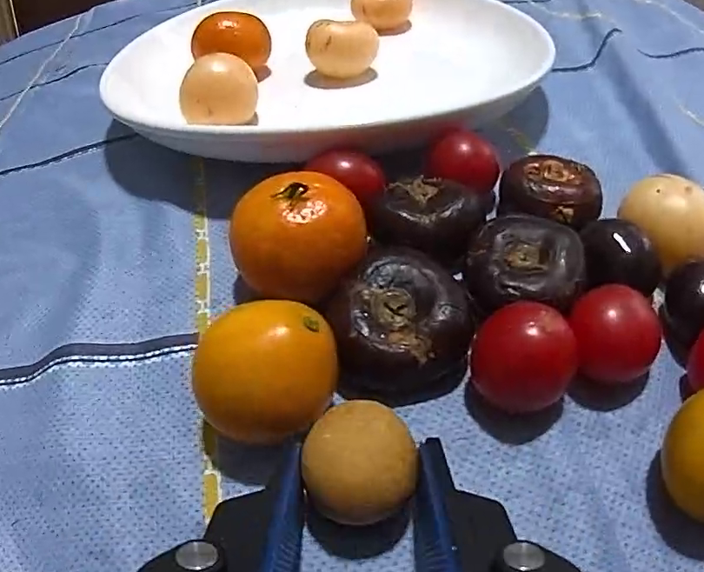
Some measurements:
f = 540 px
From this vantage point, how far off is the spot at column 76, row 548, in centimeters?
About 11.8 cm
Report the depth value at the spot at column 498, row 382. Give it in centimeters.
About 13.1 cm
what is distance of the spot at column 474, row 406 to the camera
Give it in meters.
About 0.147 m
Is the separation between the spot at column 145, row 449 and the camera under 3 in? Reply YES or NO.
NO
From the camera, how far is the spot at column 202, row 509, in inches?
About 5.0 in
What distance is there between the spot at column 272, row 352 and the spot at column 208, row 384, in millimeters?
About 18 mm
